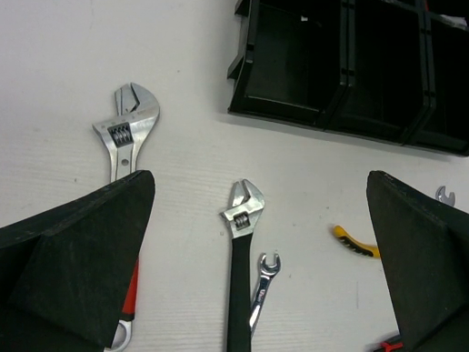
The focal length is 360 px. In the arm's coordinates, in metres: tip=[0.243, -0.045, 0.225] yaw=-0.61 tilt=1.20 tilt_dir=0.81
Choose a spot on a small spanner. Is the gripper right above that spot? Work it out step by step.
Small spanner: pixel (262, 288)
Where the gripper would land: (182, 217)
Gap right in the picture ≈ 0.089 m
Gap up in the picture ≈ -0.072 m
Picture right, in the arm's axes = (cos(yaw), sin(yaw)) = (cos(-0.61), sin(-0.61)) = (0.820, -0.573)
Picture up, in the arm's axes = (-sin(yaw), cos(yaw)) = (0.573, 0.820)
Move = gap right × picture right + gap up × picture up = 0.089 × (0.820, -0.573) + (-0.072) × (0.573, 0.820) = (0.032, -0.110) m
New position = tip + move = (0.243, -0.045) + (0.032, -0.110) = (0.275, -0.155) m
Length of the move = √(0.032² + (-0.110)²) = 0.115 m
Lined up (within 0.02 m)? 0.115 ≥ 0.02, so no
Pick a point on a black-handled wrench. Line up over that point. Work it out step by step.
Black-handled wrench: pixel (239, 261)
Where the gripper would land: (182, 217)
Gap right in the picture ≈ 0.061 m
Gap up in the picture ≈ -0.043 m
Picture right, in the arm's axes = (cos(yaw), sin(yaw)) = (cos(-0.61), sin(-0.61)) = (0.820, -0.573)
Picture up, in the arm's axes = (-sin(yaw), cos(yaw)) = (0.573, 0.820)
Move = gap right × picture right + gap up × picture up = 0.061 × (0.820, -0.573) + (-0.043) × (0.573, 0.820) = (0.025, -0.070) m
New position = tip + move = (0.243, -0.045) + (0.025, -0.070) = (0.268, -0.115) m
Length of the move = √(0.025² + (-0.070)²) = 0.074 m
Lined up before the move (within 0.02 m)? 0.074 ≥ 0.02, so no
